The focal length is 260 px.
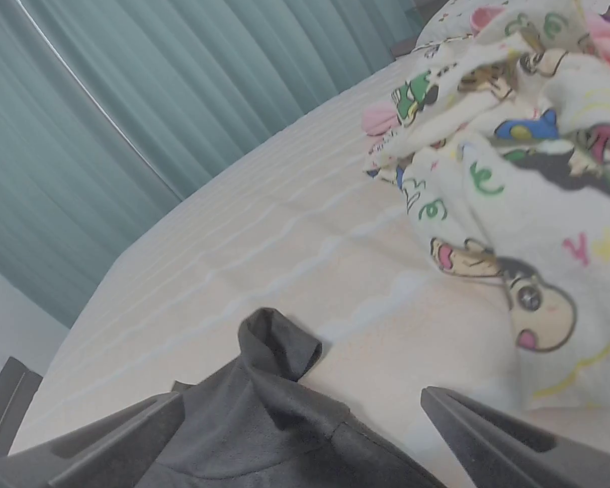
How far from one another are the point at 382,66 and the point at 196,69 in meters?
0.922

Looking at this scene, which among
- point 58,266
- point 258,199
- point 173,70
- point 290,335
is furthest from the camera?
point 58,266

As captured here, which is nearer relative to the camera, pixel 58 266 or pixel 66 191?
pixel 66 191

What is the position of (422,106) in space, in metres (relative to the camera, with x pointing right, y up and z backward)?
(0.086, 0.101, -0.171)

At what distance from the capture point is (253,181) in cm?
58.3

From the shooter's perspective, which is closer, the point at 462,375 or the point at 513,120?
the point at 462,375

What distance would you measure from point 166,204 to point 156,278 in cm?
103.6

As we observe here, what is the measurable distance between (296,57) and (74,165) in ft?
4.421

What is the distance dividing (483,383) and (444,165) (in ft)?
0.396

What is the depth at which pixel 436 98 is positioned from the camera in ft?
0.528

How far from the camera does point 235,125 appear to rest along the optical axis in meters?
1.208

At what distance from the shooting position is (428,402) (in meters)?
0.079

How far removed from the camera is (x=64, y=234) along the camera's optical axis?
1.344 meters

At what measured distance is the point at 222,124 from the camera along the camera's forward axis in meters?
1.194

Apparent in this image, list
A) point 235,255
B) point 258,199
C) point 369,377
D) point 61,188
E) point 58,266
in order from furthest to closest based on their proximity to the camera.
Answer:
point 58,266, point 61,188, point 258,199, point 235,255, point 369,377

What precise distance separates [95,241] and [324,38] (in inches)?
70.44

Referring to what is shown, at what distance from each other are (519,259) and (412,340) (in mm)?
65

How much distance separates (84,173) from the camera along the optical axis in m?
1.195

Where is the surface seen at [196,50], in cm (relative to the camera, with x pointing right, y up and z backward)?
(-48.7, 90.2, -99.4)

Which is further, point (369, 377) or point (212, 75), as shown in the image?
point (212, 75)

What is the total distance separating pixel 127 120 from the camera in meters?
1.078

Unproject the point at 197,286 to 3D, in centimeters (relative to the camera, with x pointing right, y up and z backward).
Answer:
(-14.1, -5.4, -32.5)

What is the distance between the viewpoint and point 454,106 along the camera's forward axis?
159 millimetres
